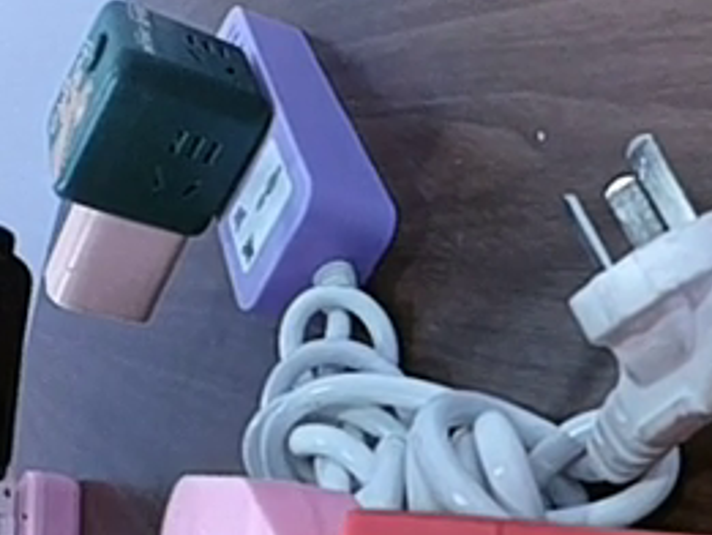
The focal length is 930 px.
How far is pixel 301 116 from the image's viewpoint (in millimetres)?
312

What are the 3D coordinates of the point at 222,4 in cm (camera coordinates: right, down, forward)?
(-7.9, -14.8, 51.0)

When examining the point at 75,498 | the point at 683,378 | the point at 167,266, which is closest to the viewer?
the point at 683,378

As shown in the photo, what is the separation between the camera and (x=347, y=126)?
12.72 inches

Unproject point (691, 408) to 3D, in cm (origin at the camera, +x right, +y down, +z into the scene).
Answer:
(5.3, 2.2, 13.9)

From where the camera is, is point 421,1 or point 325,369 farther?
point 421,1

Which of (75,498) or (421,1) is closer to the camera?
(421,1)

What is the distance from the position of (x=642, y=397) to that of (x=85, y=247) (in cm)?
22.3

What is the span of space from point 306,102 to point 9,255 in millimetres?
153

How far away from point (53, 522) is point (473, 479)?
39.8cm

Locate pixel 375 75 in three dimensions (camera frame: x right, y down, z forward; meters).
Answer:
(0.005, -0.067, 0.322)

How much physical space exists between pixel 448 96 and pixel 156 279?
127 mm

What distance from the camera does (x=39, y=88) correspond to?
0.788m

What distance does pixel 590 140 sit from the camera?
0.217 m

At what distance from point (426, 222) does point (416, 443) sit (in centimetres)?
11.0

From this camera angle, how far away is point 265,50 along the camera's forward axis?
346 millimetres

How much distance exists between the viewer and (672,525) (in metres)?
0.166

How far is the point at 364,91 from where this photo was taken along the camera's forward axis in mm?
326

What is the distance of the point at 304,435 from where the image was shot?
22.0 cm

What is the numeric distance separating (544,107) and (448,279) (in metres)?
0.053

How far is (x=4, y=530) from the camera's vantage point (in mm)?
488

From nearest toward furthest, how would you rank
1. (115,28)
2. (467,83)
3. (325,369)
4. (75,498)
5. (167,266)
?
(325,369)
(467,83)
(115,28)
(167,266)
(75,498)
